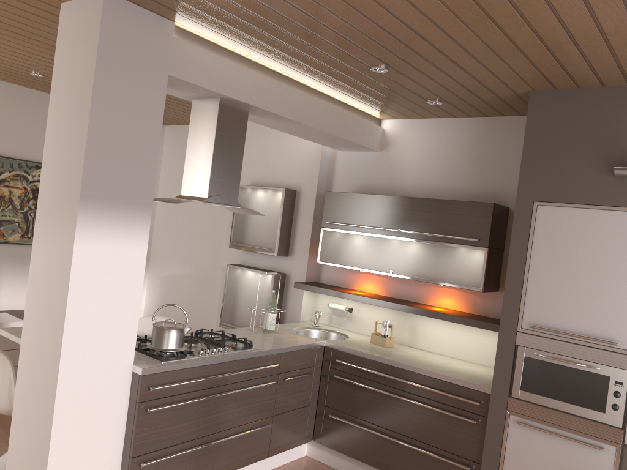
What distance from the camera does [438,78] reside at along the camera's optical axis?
321cm

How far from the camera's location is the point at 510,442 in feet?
10.4

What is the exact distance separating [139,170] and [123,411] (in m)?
1.25

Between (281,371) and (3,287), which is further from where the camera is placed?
(3,287)

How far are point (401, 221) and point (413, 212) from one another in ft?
0.37

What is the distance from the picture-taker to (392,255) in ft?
13.2

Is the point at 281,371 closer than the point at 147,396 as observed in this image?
No

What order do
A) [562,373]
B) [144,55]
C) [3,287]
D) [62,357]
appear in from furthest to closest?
[3,287]
[562,373]
[144,55]
[62,357]

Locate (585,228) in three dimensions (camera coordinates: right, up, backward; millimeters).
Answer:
(1498, 35, -2989)

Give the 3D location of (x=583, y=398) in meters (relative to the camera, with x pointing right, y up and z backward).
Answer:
(1.46, -0.88, -2.93)

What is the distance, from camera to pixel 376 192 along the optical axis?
452cm

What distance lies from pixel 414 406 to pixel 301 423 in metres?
0.86

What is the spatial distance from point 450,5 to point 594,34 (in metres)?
0.65

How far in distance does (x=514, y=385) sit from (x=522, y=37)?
6.30ft

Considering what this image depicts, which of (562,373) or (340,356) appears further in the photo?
(340,356)

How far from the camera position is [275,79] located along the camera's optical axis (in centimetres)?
349

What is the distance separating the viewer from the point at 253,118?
3733mm

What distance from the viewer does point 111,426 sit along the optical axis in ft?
9.10

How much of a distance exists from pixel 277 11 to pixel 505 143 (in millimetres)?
2110

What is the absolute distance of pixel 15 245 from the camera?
5136mm

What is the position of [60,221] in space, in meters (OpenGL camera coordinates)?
(-1.21, 0.06, -2.60)

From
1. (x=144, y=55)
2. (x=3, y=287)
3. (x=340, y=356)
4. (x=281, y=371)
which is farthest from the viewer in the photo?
(x=3, y=287)

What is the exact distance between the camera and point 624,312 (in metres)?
2.85
